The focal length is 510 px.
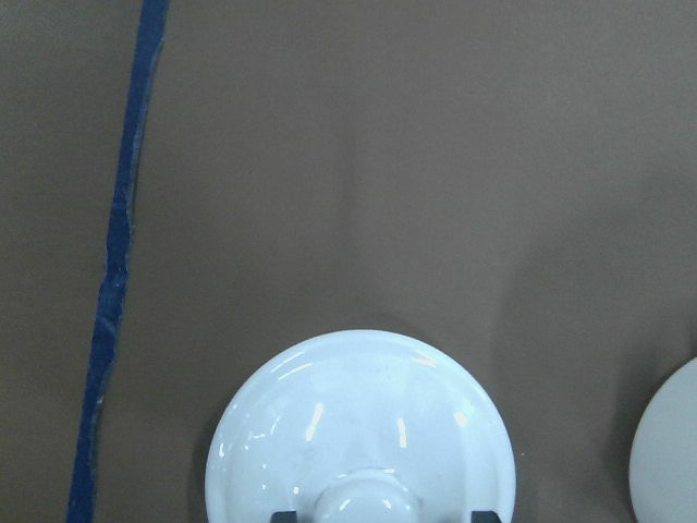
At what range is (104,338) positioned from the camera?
0.184 meters

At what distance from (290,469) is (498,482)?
0.072 meters

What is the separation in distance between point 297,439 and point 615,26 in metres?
0.191

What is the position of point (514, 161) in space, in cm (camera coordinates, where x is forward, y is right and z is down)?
(19.0, 6.2, -3.8)

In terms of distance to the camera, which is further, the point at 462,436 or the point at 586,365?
the point at 586,365

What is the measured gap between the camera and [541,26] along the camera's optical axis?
190 millimetres

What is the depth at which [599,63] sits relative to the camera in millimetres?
191

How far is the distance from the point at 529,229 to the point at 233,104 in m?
0.120

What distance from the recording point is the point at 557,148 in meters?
0.190

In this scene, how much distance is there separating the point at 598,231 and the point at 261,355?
0.135 m

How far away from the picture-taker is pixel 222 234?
18.6 centimetres

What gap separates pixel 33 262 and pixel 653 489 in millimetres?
239

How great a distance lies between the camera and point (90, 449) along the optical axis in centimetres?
18.4

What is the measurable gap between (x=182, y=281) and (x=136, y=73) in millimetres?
78

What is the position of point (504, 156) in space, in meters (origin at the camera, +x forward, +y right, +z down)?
(0.190, 0.059, -0.040)

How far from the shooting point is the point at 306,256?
0.614ft

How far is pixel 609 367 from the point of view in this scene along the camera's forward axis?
192 millimetres

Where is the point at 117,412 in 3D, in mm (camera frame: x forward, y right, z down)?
(185, -85, 54)

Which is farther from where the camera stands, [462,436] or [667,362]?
[667,362]

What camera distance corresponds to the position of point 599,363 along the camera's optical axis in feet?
0.630
